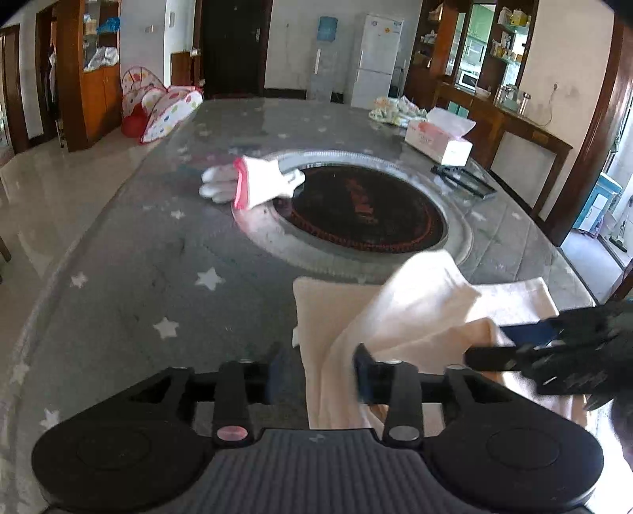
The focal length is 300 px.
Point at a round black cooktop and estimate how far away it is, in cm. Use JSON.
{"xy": [357, 207], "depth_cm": 35.6}
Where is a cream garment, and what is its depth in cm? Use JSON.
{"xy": [427, 314], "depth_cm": 20.9}
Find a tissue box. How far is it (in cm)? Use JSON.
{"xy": [449, 150], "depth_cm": 49.2}
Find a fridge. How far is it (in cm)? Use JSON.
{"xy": [376, 43], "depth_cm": 276.6}
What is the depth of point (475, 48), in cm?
254.2
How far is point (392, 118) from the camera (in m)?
0.680
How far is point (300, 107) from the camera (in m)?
0.701
